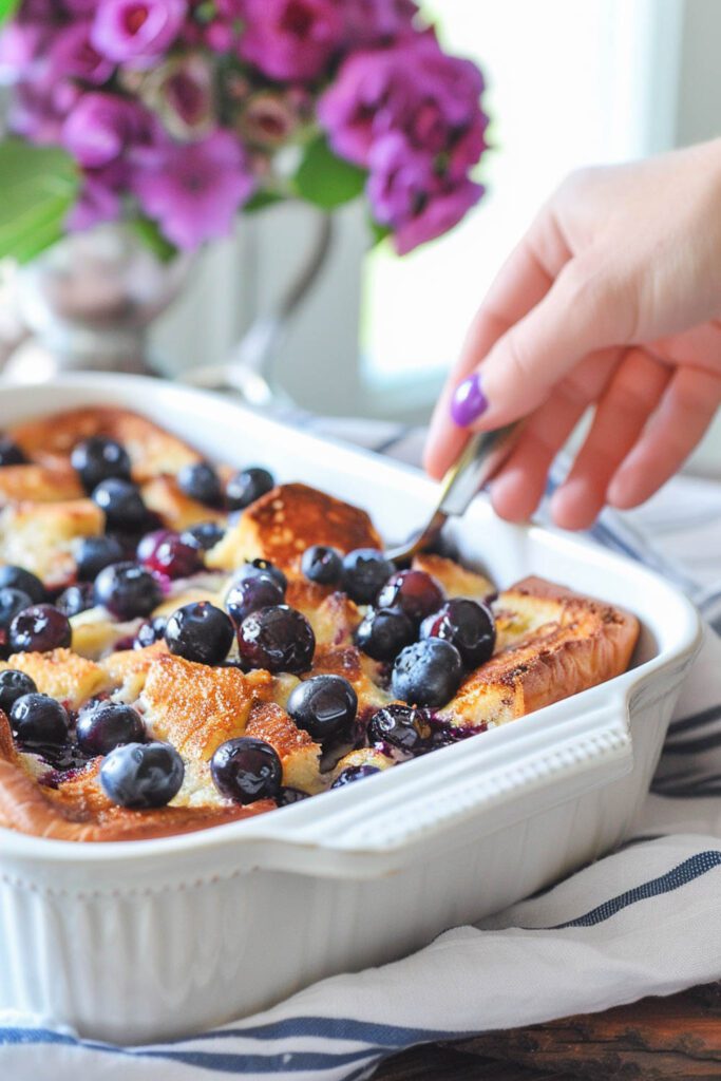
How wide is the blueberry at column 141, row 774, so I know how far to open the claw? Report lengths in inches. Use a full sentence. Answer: The physical width of the blueberry at column 141, row 774 comes out to 0.7 inches.
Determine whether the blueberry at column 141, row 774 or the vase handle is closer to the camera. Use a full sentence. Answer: In the depth comparison of the blueberry at column 141, row 774 and the vase handle, the closer one is the blueberry.
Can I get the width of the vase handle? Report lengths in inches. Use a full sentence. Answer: Width-wise, the vase handle comes in at 0.5 inches.
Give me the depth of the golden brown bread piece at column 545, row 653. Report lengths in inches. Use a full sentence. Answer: The estimated depth of the golden brown bread piece at column 545, row 653 from the camera is 19.2 inches.
